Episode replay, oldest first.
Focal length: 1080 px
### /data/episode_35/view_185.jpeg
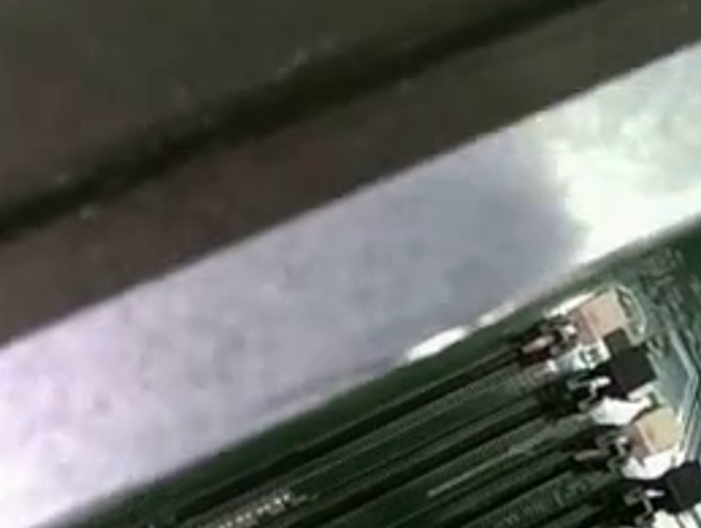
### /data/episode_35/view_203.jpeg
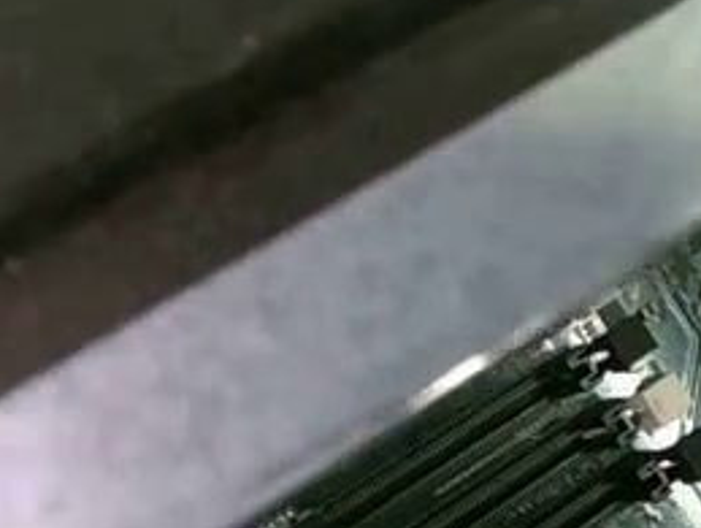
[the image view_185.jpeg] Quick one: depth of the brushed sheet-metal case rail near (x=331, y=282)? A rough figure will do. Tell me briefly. Close to 4 centimeters.
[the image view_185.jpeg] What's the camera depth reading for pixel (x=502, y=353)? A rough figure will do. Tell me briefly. Around 19 centimeters.
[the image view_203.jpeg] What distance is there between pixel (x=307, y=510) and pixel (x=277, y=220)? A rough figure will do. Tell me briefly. Roughly 15 centimeters in a straight line.
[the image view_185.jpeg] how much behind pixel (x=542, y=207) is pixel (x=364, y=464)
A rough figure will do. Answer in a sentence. It's 14 centimeters deeper.
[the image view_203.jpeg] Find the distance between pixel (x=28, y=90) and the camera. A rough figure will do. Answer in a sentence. That's 3 centimeters.
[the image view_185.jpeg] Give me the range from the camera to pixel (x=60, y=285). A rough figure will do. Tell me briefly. Close to 4 centimeters.
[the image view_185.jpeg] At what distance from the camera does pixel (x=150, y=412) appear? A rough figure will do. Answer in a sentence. Its depth is about 4 centimeters.
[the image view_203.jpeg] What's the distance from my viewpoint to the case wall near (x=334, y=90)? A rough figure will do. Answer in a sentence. The camera is 3 centimeters from the case wall near (x=334, y=90).
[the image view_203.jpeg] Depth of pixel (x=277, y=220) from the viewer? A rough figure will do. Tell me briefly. Roughly 3 centimeters from the viewpoint.
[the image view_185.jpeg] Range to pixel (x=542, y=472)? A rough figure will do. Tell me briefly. Roughly 19 centimeters.
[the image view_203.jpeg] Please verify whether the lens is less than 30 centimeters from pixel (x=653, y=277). Yes.
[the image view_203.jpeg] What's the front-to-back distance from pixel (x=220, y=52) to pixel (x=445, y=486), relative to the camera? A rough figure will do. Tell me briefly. 15 centimeters behind.
